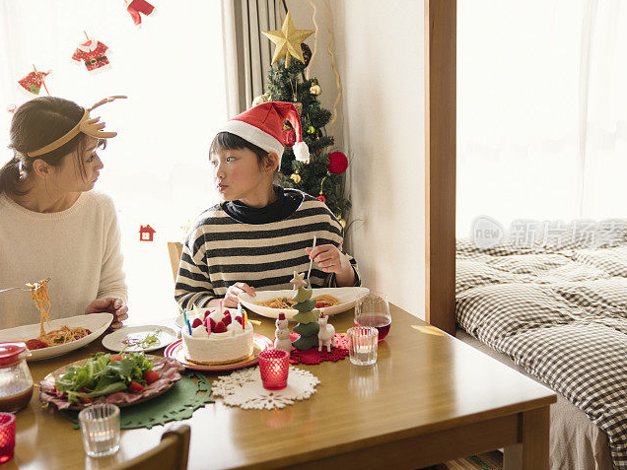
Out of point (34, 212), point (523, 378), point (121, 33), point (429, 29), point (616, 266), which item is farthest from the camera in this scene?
point (121, 33)

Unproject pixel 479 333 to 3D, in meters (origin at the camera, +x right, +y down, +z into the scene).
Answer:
(0.67, 0.40, 2.25)

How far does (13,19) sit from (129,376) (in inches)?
109

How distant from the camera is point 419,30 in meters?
2.37

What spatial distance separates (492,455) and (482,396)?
4.79 ft

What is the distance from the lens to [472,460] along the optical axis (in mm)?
2341

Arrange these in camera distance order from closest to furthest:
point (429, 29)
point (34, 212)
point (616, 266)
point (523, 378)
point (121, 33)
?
point (523, 378)
point (34, 212)
point (429, 29)
point (616, 266)
point (121, 33)

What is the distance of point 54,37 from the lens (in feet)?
10.2

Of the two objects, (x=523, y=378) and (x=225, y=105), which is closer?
(x=523, y=378)

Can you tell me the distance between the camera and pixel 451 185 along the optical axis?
2296mm

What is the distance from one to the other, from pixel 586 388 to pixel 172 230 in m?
2.48

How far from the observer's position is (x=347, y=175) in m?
3.69

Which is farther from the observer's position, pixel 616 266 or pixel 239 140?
pixel 616 266

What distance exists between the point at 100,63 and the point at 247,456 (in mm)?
2690

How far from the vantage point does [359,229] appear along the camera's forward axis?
359 cm

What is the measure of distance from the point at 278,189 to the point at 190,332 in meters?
0.92

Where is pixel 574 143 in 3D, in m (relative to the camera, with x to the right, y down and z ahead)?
(1.41, -0.50, 3.05)

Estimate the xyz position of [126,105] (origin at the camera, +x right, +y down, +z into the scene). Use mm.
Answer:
(-1116, -771, 3284)

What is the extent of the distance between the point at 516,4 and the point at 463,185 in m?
0.93

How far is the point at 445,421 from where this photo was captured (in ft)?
3.35

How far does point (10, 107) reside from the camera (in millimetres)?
2987

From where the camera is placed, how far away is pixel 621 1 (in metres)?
2.95

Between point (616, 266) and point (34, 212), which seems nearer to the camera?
point (34, 212)
